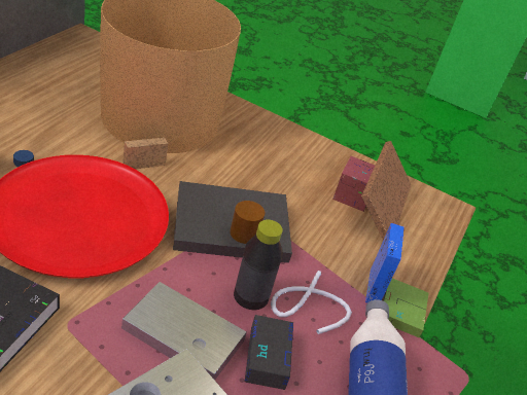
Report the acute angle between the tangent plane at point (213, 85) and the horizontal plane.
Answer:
About 88 deg
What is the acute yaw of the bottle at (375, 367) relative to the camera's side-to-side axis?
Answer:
About 82 deg
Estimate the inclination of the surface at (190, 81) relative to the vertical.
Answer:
About 1 deg
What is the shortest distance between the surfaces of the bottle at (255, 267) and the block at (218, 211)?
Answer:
About 5 centimetres
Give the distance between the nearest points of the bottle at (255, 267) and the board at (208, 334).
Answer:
About 5 centimetres
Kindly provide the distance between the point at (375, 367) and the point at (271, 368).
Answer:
About 12 centimetres
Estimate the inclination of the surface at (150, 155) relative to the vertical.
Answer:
About 0 deg
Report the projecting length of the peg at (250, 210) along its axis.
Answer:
About 4 centimetres
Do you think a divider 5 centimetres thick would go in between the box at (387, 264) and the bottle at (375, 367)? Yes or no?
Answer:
No
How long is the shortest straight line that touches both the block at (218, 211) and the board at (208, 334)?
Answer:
About 8 centimetres
